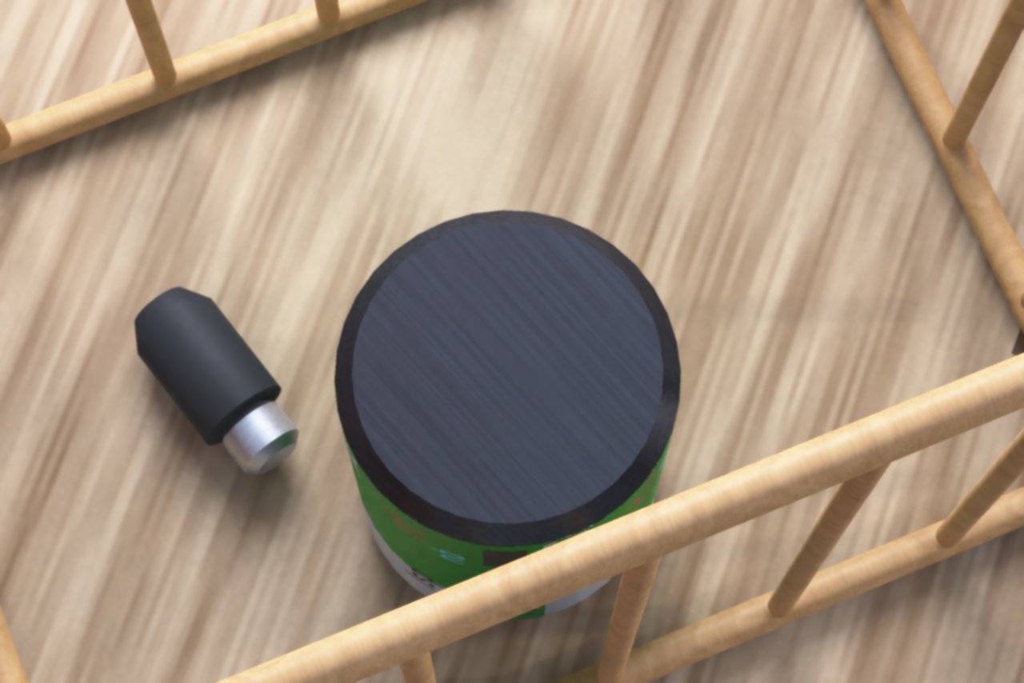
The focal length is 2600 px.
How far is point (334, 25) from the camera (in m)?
0.678
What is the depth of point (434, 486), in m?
0.543
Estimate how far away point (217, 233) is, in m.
0.673
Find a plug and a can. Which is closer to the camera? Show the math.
Plug: pixel (214, 378), depth ≈ 63.9 cm
Can: pixel (503, 394), depth ≈ 54.9 cm
Depths: 54.9 < 63.9
Closer to the camera: can
